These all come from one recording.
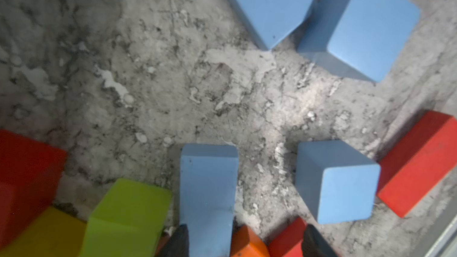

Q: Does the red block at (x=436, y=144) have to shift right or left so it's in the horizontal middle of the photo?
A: left
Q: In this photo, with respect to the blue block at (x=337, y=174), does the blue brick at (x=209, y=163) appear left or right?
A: left
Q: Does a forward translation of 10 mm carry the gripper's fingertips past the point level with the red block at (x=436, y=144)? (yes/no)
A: no
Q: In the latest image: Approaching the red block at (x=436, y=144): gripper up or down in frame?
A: up
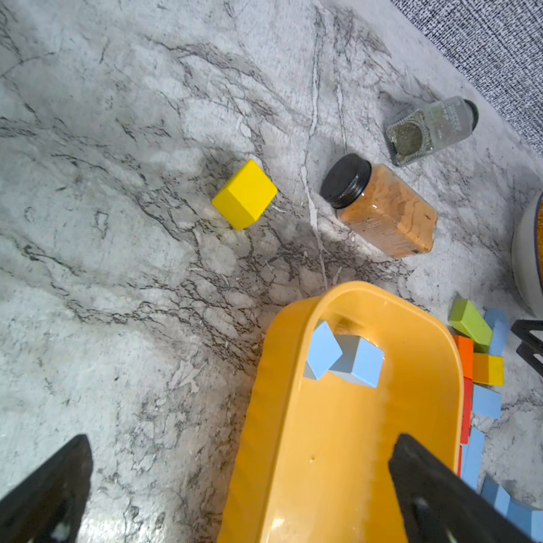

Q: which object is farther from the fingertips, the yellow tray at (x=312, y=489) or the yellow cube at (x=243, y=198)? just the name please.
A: the yellow tray
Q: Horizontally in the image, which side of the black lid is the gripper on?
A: left
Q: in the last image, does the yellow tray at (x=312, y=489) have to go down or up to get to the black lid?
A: up
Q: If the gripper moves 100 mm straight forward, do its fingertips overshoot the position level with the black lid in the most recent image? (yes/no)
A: no
